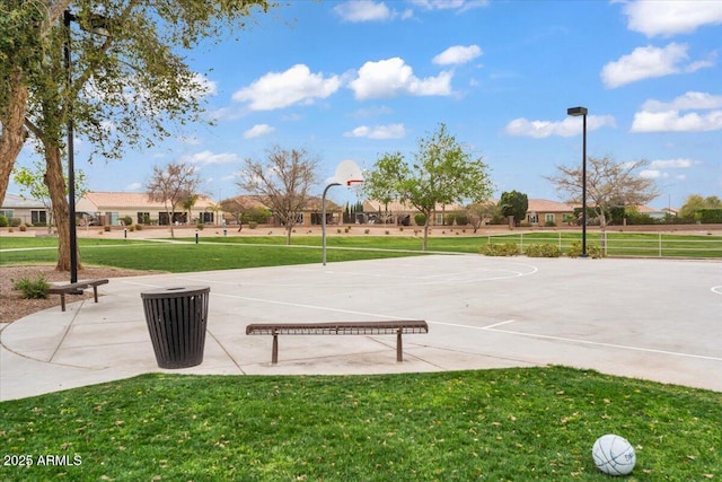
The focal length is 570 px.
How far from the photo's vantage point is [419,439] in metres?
4.52

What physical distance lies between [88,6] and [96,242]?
3558 cm

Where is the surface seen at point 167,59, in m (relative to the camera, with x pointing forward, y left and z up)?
(15.11, 5.15, 4.83)

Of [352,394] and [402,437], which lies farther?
[352,394]

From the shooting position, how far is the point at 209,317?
34.7 feet

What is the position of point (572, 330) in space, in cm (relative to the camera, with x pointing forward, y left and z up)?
(937, -349, -147)

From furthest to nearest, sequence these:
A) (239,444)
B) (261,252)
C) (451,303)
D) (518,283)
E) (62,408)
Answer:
(261,252) → (518,283) → (451,303) → (62,408) → (239,444)

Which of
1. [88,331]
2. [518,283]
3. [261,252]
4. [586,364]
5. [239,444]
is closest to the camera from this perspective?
[239,444]

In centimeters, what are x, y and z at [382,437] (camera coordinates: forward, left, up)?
(456, -18, -158)

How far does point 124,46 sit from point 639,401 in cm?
1414

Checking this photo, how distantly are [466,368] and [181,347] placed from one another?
346cm

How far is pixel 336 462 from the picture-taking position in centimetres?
412

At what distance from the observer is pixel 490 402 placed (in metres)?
5.39

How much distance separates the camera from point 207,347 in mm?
8102

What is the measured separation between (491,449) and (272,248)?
33.2m

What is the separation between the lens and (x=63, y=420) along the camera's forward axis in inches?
195

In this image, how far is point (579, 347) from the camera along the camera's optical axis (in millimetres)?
8102

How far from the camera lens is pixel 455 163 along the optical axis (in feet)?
122

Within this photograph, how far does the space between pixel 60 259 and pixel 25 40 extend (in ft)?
37.0

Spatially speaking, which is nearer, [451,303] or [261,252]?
[451,303]

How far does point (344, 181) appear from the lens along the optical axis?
28.8 m

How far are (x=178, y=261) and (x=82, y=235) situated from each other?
38870 mm

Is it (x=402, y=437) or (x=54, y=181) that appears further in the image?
(x=54, y=181)
